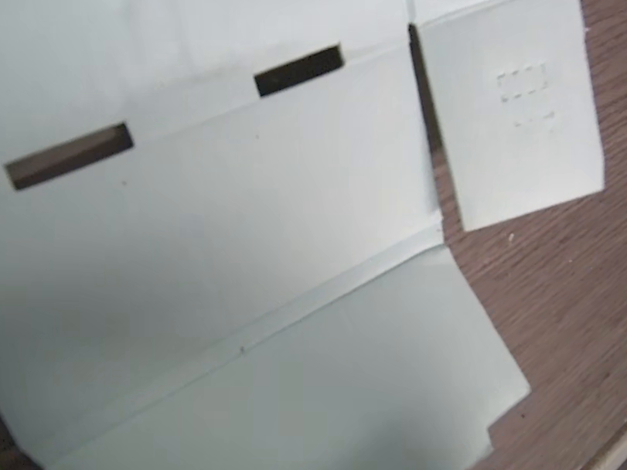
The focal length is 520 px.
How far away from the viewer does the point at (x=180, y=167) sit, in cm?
I'd estimate 10 centimeters.
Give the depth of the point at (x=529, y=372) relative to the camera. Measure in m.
The depth is 0.18 meters.
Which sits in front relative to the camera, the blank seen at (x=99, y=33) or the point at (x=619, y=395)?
That's the blank seen at (x=99, y=33).
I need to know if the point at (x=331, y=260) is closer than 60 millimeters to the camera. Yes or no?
no
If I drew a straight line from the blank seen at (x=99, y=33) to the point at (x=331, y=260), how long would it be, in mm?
Close to 63 millimeters.
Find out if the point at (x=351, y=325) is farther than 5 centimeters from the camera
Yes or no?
yes
